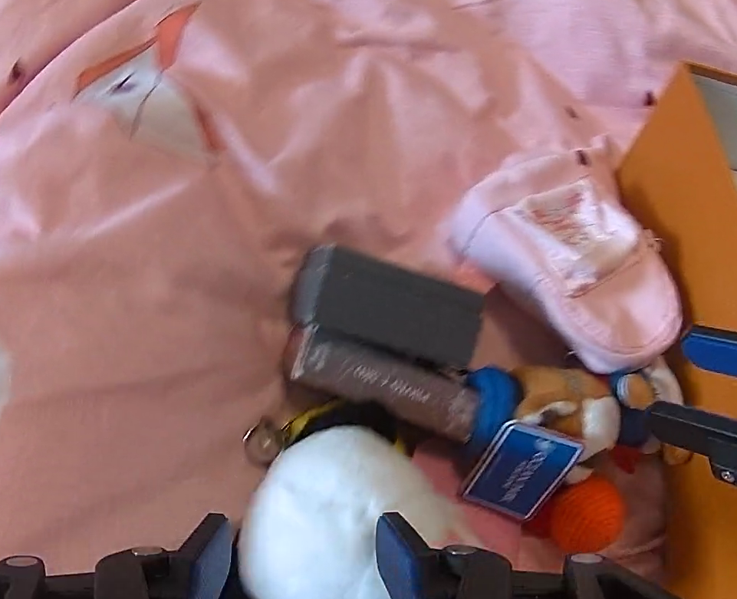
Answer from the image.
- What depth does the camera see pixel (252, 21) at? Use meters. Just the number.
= 0.332
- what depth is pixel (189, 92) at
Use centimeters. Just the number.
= 28.5
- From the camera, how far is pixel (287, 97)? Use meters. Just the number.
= 0.319
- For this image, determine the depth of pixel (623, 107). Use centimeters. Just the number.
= 40.2
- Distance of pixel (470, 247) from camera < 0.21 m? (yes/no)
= no
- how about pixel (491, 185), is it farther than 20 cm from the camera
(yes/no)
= yes
